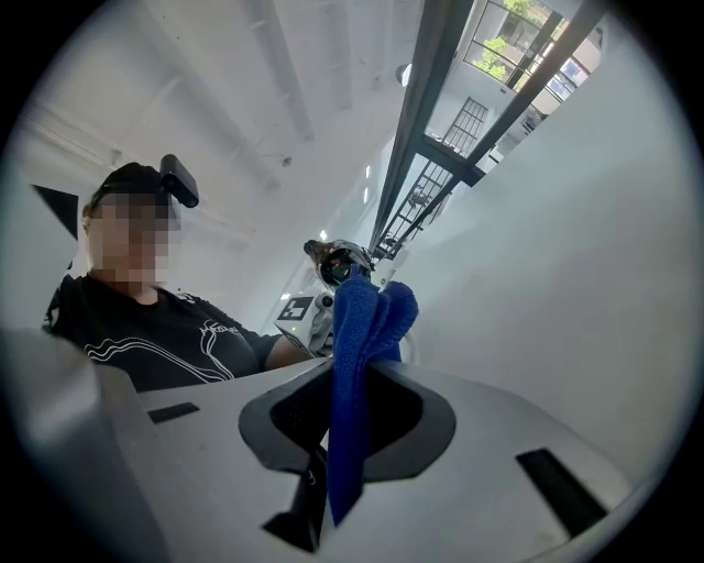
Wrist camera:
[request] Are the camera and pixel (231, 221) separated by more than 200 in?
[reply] no
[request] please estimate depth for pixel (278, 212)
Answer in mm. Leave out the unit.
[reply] 3661
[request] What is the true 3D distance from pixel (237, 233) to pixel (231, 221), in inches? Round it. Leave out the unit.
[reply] 15
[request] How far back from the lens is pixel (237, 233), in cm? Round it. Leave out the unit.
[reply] 307
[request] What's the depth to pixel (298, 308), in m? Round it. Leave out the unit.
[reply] 0.26
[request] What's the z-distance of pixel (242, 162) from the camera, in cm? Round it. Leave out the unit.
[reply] 236
